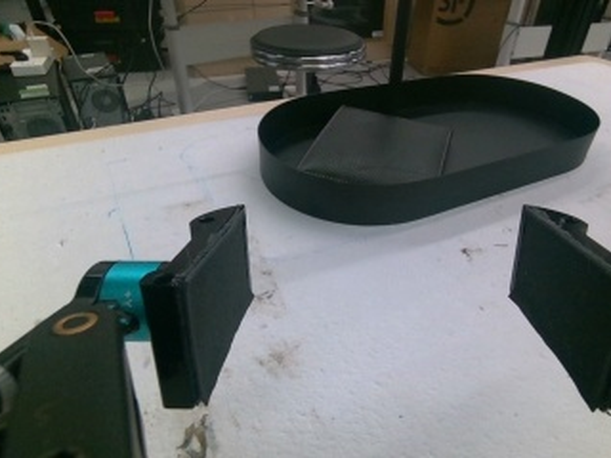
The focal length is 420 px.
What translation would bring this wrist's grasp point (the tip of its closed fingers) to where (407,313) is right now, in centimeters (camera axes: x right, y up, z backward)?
(3.0, -3.4, -8.9)

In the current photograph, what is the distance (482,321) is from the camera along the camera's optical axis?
0.196 m

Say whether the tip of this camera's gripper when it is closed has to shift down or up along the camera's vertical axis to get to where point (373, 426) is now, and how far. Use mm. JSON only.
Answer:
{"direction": "down", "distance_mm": 69}

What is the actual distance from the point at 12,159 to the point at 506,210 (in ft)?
1.197

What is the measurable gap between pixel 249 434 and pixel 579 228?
133 mm

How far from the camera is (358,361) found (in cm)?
18.0

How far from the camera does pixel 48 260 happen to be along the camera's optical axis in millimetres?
240

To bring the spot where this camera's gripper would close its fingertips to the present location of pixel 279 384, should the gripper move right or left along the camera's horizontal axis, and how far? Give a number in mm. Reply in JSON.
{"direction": "left", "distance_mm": 31}

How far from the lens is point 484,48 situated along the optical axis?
2.451 m

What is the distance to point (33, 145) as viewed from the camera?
35.2 cm

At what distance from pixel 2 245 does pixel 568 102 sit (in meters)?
0.447

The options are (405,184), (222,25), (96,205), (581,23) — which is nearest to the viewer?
(405,184)

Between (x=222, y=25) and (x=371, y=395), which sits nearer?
(x=371, y=395)

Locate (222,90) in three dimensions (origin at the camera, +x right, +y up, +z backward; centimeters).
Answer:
(-43.8, 74.1, -226.6)

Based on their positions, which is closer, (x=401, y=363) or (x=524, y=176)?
(x=401, y=363)

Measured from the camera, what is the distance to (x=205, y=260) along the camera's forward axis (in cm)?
8.2

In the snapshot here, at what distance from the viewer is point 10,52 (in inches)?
55.55

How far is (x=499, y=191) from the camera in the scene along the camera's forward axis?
28.3 centimetres

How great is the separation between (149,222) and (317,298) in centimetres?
12.2

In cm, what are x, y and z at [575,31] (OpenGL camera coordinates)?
(86.8, 63.7, -124.5)

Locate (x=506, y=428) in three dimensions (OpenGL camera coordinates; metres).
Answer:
(0.078, -0.078, -0.153)

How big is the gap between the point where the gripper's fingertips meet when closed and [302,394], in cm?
8.6

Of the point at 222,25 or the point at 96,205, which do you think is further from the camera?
the point at 222,25

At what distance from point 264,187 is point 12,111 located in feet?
4.102

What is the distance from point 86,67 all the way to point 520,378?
1696 millimetres

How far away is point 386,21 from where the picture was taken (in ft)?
8.640

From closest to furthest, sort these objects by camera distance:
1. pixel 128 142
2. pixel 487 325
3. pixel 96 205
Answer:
pixel 487 325 → pixel 96 205 → pixel 128 142
